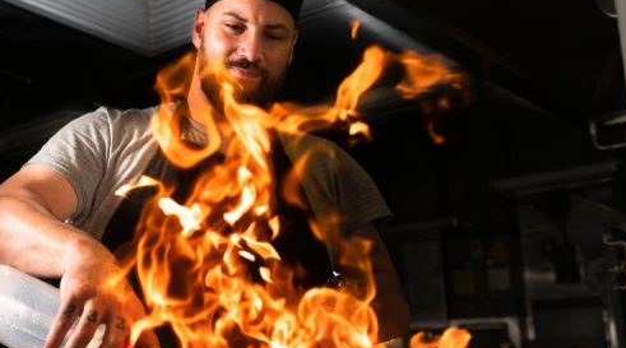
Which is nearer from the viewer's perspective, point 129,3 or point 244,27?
point 244,27

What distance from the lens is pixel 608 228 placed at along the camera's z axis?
4.42 meters

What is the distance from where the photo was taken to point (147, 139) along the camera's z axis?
1924 millimetres

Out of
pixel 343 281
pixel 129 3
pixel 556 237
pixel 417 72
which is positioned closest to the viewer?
pixel 343 281

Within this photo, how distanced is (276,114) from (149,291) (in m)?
0.65

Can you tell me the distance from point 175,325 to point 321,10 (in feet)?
5.72

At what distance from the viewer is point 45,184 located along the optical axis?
1636mm

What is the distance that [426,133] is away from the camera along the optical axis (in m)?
5.12

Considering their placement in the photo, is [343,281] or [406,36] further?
[406,36]

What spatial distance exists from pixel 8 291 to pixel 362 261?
40.0 inches

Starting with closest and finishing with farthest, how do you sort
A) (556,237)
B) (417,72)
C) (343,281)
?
(343,281) → (417,72) → (556,237)

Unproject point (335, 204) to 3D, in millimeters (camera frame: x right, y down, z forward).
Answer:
(63, 87, 2102)

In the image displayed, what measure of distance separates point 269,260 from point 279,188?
23 centimetres

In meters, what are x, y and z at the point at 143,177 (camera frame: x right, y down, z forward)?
(-0.43, 0.01, 1.83)

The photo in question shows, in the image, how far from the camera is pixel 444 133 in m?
5.00

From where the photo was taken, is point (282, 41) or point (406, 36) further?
point (406, 36)

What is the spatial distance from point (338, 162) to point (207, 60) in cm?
50

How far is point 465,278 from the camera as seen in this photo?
4.90 metres

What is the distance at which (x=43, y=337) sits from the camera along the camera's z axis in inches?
50.1

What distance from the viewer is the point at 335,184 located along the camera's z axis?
2.15 m

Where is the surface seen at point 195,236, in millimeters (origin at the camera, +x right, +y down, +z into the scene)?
(-304, 162, 1879)

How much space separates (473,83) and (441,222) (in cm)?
128

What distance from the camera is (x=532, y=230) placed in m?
4.73
